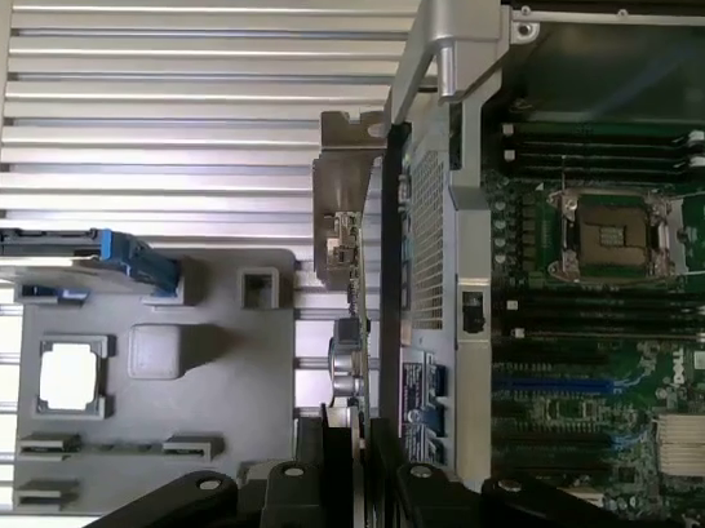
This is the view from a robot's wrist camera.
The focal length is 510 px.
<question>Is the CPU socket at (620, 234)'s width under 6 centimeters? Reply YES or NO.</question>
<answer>NO</answer>
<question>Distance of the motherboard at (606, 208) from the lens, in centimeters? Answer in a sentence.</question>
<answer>The motherboard at (606, 208) lies at roughly 39.6 centimeters from the camera.</answer>
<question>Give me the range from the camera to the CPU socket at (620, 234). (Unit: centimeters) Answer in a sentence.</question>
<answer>The z-distance from the camera to the CPU socket at (620, 234) is 39.5 centimeters.</answer>
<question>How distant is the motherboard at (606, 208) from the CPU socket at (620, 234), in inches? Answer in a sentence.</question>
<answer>Measured in 3D, the distance from the CPU socket at (620, 234) to the motherboard at (606, 208) is 0.9 inches.</answer>
